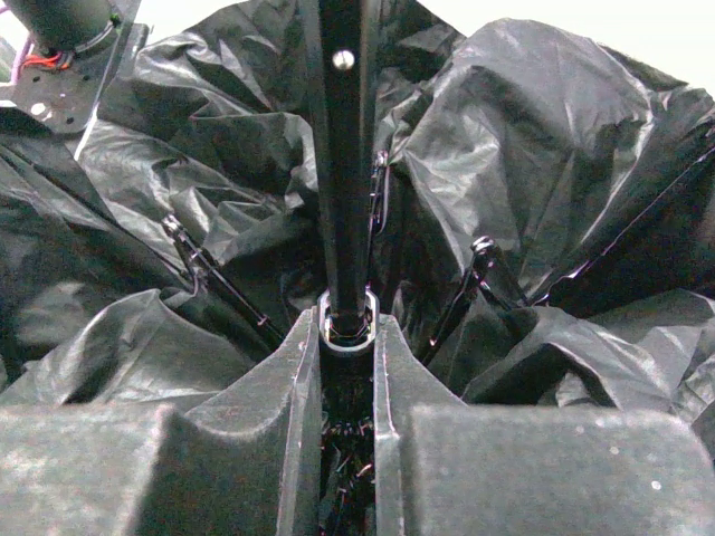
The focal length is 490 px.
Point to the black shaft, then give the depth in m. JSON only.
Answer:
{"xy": [344, 169], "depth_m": 0.081}

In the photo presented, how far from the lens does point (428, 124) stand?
236 millimetres

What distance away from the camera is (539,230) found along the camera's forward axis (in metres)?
0.257

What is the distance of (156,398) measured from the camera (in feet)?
0.620

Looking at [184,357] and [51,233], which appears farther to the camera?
[51,233]

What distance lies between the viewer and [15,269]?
22.3 cm

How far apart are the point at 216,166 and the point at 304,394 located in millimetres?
266

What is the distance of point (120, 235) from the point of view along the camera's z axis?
0.231 m

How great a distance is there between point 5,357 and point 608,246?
27.0 centimetres

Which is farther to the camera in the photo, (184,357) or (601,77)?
(601,77)

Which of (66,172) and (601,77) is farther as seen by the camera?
(601,77)

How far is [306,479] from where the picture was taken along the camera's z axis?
8.7 centimetres

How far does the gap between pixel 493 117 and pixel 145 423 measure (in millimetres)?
240

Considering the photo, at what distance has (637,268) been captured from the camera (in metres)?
0.215

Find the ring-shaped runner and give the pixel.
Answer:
(346, 332)

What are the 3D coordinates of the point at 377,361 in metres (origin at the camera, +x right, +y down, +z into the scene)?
(0.004, 0.020, 0.106)

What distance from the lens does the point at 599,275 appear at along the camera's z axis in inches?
8.78

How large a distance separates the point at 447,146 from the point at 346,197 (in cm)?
16.7

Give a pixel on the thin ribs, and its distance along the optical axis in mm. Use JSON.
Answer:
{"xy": [225, 284], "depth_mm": 226}

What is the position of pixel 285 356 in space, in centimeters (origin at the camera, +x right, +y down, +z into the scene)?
(-1.6, 1.9, 10.7)
